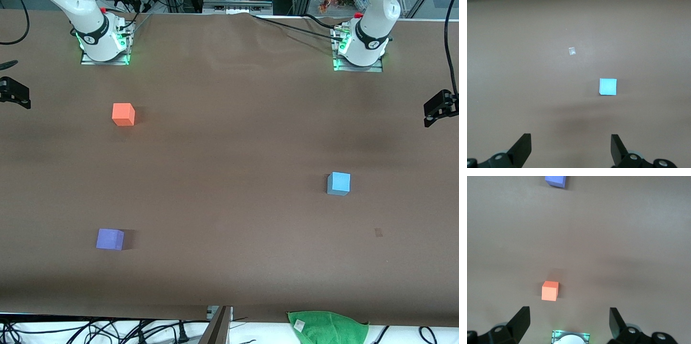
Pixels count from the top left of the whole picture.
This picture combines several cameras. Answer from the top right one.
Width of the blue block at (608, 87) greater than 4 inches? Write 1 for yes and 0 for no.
0
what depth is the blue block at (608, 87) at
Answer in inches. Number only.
21.0
